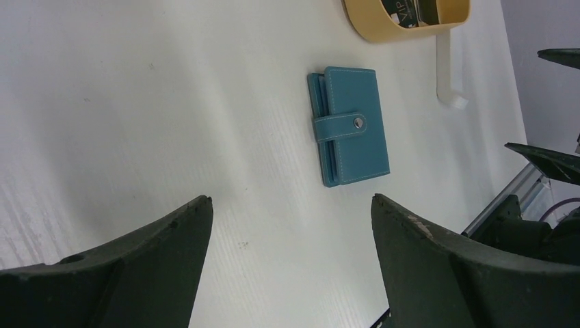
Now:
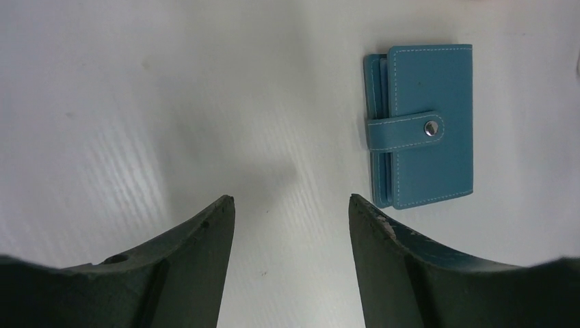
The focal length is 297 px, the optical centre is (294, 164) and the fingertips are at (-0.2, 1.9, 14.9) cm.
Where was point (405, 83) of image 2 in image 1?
[338, 92]
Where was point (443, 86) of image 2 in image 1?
[362, 95]
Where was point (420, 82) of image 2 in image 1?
[347, 92]
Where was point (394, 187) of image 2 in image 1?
[338, 167]
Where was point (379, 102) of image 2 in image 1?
[321, 106]
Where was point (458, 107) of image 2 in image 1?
[373, 110]
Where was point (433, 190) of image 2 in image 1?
[365, 169]
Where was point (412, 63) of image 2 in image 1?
[341, 78]
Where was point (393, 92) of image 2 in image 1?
[331, 98]
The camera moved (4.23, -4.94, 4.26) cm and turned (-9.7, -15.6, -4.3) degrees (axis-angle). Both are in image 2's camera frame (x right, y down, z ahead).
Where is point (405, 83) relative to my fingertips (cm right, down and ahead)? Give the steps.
Same point in image 1: (338, 92)
Lens distortion: small
Without the rotation = (338, 92) rotated by (9.7, 15.6, 4.3) degrees = (441, 34)
Parallax in y = 34 - 83 = -49 px
Pixels from centre = 34 - 164 = -130 px
Depth = (focal length * move down - pixels from centre * move ahead) / parallax = (297 * (-4.94) - (-130) * 4.26) / (-49) = (-1467.18 - (-553.8)) / (-49) = -913.38 / (-49) = 18.6 cm
Right of the camera = (x - centre x) * depth / focal length = (405 - 294) * 18.6 / 297 = 7.0 cm
Down from the camera = (y - centre y) * depth / focal length = (83 - 164) * 18.6 / 297 = -5.1 cm
Offset = (right, down, depth) - fingertips = (7.0, -5.1, 18.6) - (-0.2, 1.9, 14.9) = (7.2, -7.0, 3.7) cm
Would closing now pinch that exact spot? no
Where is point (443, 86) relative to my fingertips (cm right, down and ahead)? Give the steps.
Same point in image 1: (362, 95)
Lens distortion: small
Without the rotation = (362, 95) rotated by (9.7, 15.6, 4.3) degrees = (471, 37)
Parallax in y = 37 - 86 = -49 px
Pixels from centre = 37 - 164 = -127 px
Depth = (focal length * move down - pixels from centre * move ahead) / parallax = (297 * (-4.94) - (-127) * 4.26) / (-49) = (-1467.18 - (-541.02)) / (-49) = -926.16 / (-49) = 18.9 cm
Right of the camera = (x - centre x) * depth / focal length = (443 - 294) * 18.9 / 297 = 9.5 cm
Down from the camera = (y - centre y) * depth / focal length = (86 - 164) * 18.9 / 297 = -5.0 cm
Offset = (right, down, depth) - fingertips = (9.5, -5.0, 18.9) - (-0.2, 1.9, 14.9) = (9.7, -6.9, 4.0) cm
Would closing now pinch that exact spot? no
